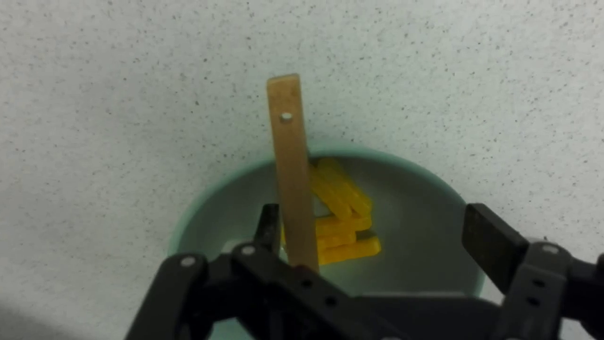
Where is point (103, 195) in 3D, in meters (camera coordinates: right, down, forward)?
(-0.152, 0.019, 0.262)

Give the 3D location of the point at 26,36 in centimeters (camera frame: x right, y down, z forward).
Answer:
(-16.7, -8.1, 20.8)

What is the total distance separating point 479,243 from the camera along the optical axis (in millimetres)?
145

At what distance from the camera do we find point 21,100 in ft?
0.742

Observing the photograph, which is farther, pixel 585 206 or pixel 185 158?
pixel 585 206

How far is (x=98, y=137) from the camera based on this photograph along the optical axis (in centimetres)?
24.0

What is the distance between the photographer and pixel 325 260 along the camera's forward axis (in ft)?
0.851

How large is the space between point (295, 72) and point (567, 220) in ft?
0.802

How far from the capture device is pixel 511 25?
0.680ft

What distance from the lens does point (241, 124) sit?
0.776 ft

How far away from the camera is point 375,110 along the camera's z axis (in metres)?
0.232

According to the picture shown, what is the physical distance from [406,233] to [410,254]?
0.016m

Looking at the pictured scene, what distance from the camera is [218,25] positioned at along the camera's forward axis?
20.6cm

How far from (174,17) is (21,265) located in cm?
25.3

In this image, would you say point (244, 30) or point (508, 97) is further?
point (508, 97)

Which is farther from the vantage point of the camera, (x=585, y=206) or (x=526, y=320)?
(x=585, y=206)

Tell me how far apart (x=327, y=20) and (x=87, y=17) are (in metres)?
0.141

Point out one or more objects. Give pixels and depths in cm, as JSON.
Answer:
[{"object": "bowl", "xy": [420, 241], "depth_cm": 24.0}, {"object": "ladle", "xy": [292, 172], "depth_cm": 14.1}]
